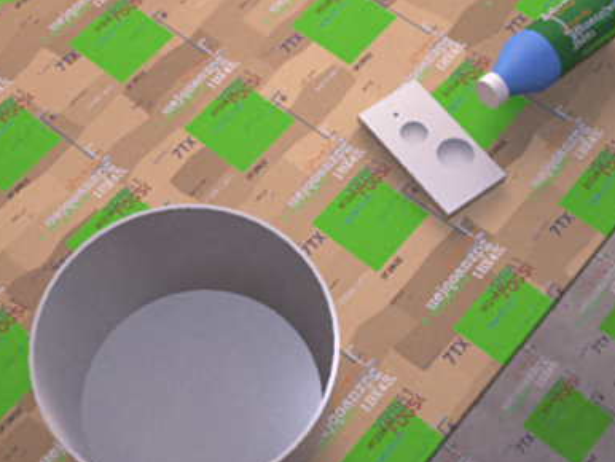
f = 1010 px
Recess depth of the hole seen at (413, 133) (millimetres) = 5
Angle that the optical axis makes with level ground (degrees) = 63
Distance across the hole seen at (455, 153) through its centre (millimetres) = 34
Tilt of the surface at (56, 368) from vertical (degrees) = 2
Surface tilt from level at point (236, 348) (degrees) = 0
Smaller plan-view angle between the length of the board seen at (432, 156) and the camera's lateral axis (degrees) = 53
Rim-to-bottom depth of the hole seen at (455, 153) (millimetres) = 7
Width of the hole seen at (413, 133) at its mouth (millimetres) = 26
